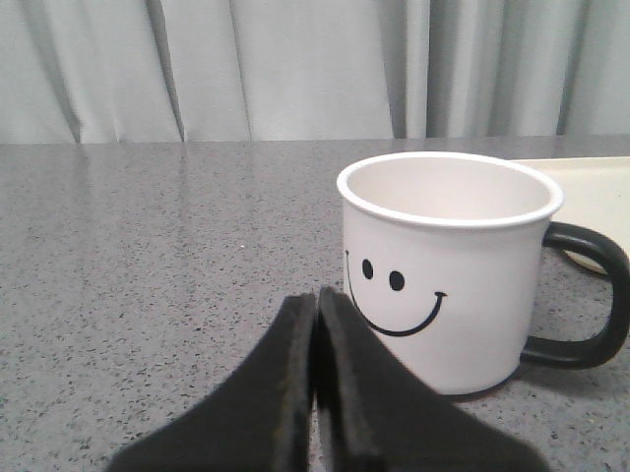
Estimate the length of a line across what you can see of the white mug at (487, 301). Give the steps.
Physical size ≈ 10.9 cm
Edge pixels: (478, 156), (493, 385)
Size in pixels = √((493 - 478)² + (385 - 156)²) = 229 px
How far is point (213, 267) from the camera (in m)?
0.32
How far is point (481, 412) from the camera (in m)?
0.20
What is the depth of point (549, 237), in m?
0.19
